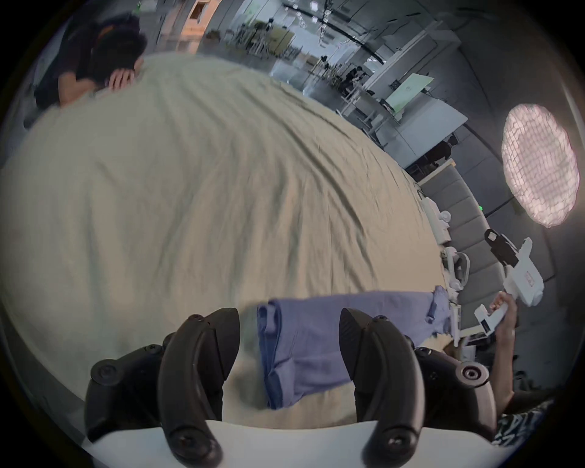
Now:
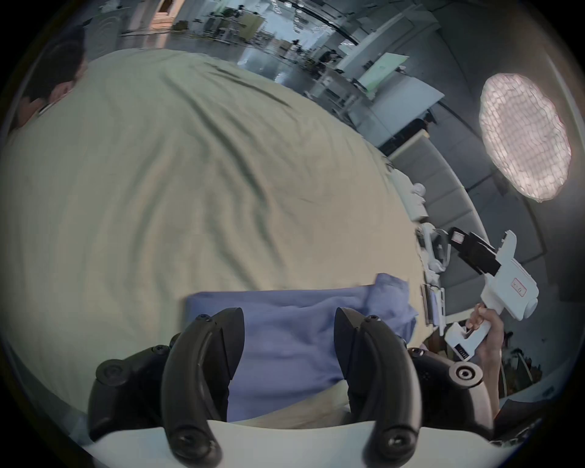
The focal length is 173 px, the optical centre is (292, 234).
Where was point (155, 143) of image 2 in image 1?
[277, 163]
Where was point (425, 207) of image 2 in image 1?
[449, 232]
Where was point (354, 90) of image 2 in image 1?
[382, 111]
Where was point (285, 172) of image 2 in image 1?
[365, 203]
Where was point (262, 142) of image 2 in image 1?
[346, 174]
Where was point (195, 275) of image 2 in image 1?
[335, 282]
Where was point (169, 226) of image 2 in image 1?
[313, 243]
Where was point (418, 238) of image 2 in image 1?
[443, 260]
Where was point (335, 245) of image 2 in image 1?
[398, 263]
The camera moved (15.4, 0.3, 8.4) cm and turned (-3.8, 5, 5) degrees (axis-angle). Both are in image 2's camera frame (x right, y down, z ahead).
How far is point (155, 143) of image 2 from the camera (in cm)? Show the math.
In image 1: (277, 163)
Lens distortion: too large to triangulate
Depth ≈ 19.4 cm
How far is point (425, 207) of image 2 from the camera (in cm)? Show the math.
In image 1: (449, 232)
Lens distortion: too large to triangulate
Depth ≈ 84.2 cm
